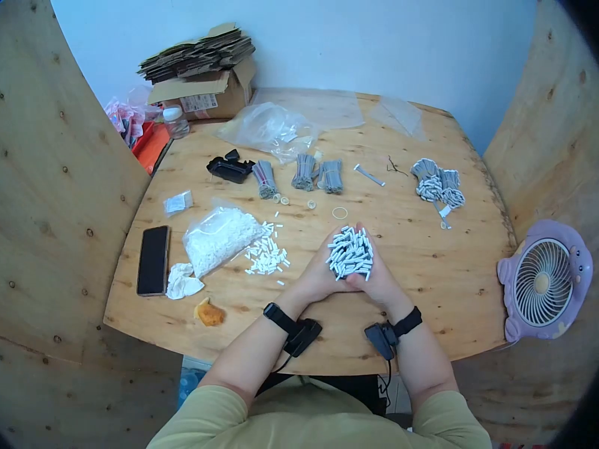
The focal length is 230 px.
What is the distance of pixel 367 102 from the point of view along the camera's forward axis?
0.761 metres

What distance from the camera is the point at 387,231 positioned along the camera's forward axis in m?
0.480

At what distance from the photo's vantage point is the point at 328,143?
24.27 inches

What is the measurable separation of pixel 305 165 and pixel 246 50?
441mm

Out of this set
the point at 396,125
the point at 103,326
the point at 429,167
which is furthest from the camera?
the point at 396,125

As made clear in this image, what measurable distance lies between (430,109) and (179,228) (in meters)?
1.045

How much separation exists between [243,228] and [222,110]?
0.450 m

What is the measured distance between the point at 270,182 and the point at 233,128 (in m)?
0.276

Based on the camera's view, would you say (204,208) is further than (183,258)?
Yes

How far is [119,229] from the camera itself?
1.446 feet

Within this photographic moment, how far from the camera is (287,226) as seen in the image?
1.589 ft

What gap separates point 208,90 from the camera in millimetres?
531

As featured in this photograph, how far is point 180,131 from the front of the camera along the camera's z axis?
65.3 centimetres

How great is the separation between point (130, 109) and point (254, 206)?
59.3cm

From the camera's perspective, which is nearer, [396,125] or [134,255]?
[134,255]

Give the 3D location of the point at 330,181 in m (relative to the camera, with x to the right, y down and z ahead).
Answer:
(0.069, -0.096, 0.509)

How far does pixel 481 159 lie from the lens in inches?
25.51

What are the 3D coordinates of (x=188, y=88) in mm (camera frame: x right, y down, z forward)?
(-312, -395, 524)

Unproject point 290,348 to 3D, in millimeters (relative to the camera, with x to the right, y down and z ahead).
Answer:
(-10, 203, 335)

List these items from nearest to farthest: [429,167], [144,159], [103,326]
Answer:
[103,326] < [429,167] < [144,159]

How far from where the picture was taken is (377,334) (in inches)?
13.06

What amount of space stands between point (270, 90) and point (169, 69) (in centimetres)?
39.9

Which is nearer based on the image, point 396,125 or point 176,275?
point 176,275
